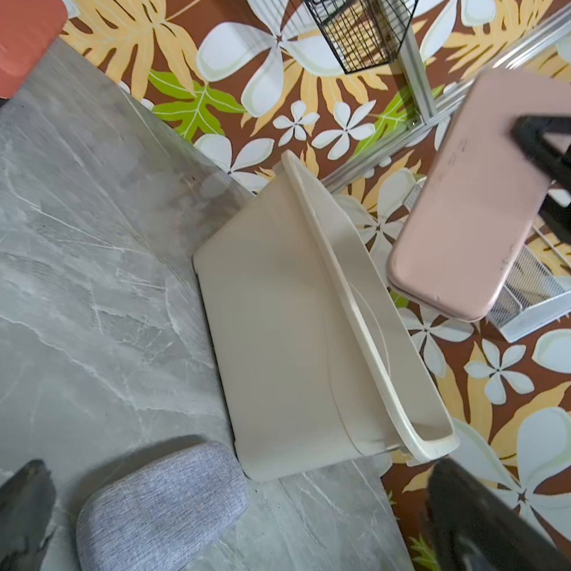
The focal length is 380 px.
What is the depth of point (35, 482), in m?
0.087
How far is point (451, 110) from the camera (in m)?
0.819
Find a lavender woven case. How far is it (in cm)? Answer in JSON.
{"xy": [148, 522], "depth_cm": 24.3}
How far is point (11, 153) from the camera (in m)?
0.340
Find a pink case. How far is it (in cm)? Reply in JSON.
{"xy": [471, 219], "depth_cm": 25.6}
